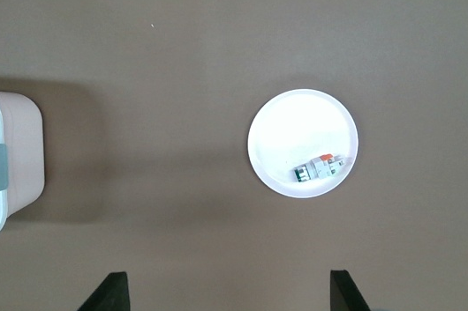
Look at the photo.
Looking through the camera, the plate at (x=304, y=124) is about 586 mm away.
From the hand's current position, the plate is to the right.
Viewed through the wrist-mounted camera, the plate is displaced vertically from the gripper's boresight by 57 mm up.
